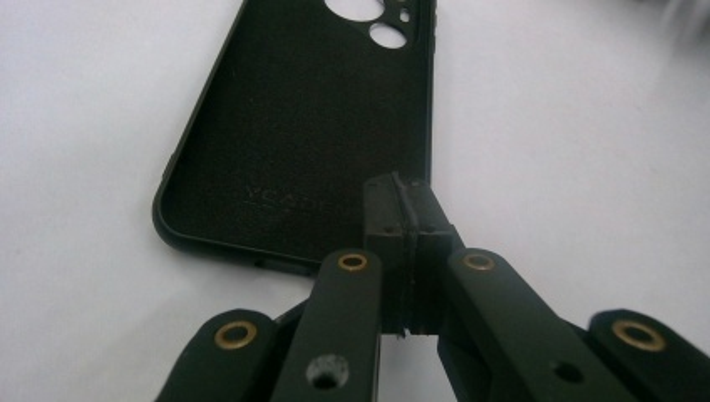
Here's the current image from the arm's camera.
depth of the spot at column 267, row 77: 0.131 m.
the case at column 310, row 126 depth estimate: 0.123 m.
additional distance the spot at column 648, row 213 beyond the spot at column 230, row 126: 0.033 m.
depth at the spot at column 635, row 253: 0.136 m.
the spot at column 158, row 250 depth from viewpoint: 0.102 m.
sensor-to-spot at column 246, row 349 distance: 0.053 m.
the spot at column 437, row 79 camera distance: 0.159 m.
